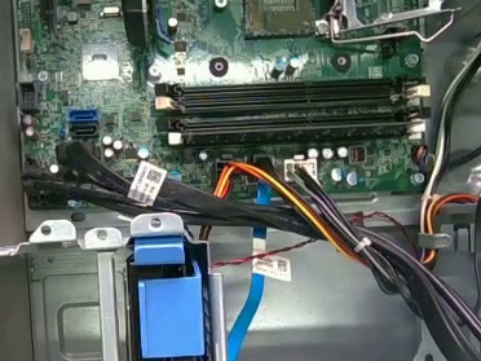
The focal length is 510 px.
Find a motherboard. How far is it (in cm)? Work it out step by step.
Position in the image: (180, 49)
Edges: (18, 60), (420, 60)
Size in the image = 420 - 18 = 402 px
True size ~ 24.5 cm
Distance from the camera = focal length * true size / size in the image = 510 * 24.5 / 402 = 31.1 cm
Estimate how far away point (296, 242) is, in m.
0.28
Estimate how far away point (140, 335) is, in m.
0.17
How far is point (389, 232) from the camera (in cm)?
32.2
